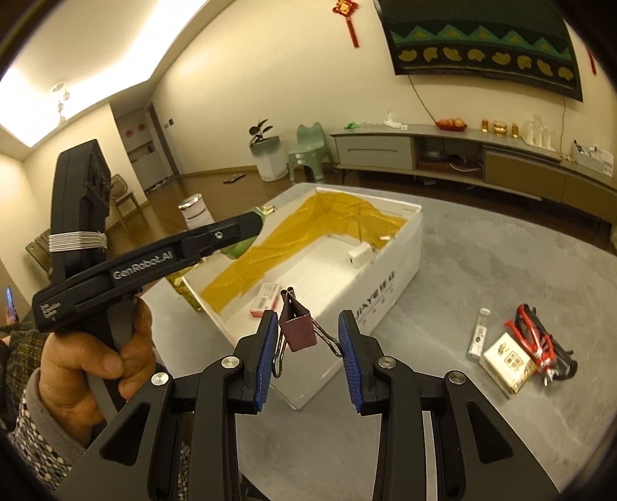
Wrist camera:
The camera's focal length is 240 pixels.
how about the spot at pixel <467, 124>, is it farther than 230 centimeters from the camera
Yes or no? No
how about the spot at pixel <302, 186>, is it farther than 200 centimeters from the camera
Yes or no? No
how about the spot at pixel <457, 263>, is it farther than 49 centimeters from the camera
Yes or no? No
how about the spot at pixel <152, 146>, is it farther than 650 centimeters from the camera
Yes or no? No
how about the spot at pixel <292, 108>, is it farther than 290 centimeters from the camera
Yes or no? No
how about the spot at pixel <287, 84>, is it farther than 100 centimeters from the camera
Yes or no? Yes
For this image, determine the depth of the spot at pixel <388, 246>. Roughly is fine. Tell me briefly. Approximately 26 centimeters.
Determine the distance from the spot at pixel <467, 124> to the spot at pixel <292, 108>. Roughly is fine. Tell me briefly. Looks like 162 centimeters.
